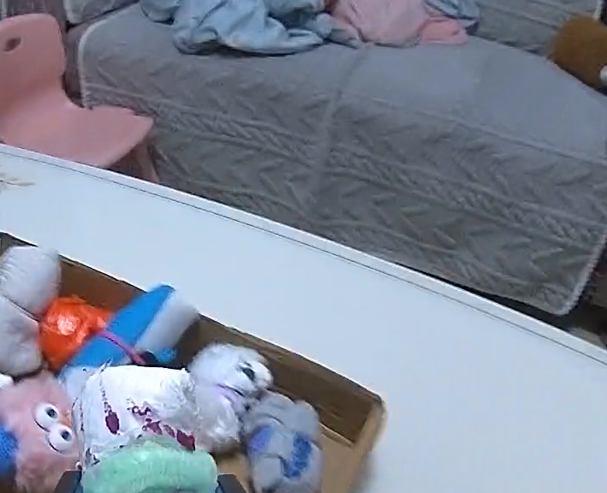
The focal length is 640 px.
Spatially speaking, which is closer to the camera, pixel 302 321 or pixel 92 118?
pixel 302 321

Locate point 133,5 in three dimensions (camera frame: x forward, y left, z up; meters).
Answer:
(1.494, 0.396, 0.619)

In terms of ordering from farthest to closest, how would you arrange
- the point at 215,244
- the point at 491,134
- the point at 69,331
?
1. the point at 491,134
2. the point at 215,244
3. the point at 69,331

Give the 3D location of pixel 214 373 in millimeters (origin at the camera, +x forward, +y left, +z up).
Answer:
(358, 50, -73)

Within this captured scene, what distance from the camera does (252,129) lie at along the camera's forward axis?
4.159 ft

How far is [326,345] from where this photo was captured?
45.7 cm

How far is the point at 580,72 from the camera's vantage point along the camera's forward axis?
4.438 ft

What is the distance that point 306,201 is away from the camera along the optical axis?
1300 mm

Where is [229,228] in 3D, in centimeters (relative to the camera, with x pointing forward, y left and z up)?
(56.4, 6.5, 1.6)

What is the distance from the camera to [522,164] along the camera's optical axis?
1.103 metres

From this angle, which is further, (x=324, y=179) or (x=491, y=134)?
(x=324, y=179)

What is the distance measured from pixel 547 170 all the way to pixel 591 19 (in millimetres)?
557

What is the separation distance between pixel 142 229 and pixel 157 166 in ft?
2.842

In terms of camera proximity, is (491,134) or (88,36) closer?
(491,134)

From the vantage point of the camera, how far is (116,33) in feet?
4.321

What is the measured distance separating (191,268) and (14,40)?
3.021 ft

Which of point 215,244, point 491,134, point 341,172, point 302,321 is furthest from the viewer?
point 341,172

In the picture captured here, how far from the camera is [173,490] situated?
125mm

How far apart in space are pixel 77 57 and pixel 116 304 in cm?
108.1

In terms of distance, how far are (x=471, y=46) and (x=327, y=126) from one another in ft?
1.547

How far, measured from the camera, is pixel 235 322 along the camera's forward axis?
1.517 ft

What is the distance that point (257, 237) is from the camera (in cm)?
55.8

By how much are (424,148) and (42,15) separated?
0.827 meters
